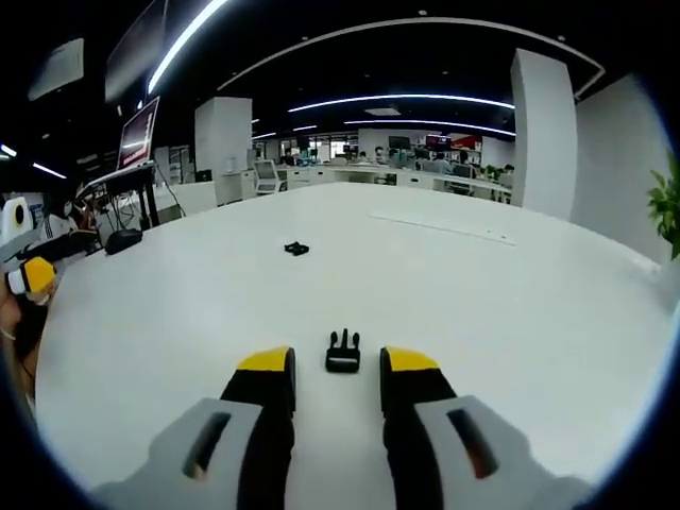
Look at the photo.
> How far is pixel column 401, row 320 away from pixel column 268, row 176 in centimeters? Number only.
337.4
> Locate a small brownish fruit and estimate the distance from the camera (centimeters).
Not in view
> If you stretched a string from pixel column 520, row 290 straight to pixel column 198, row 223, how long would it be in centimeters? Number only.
59.2
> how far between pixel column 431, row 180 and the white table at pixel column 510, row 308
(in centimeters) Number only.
227.6
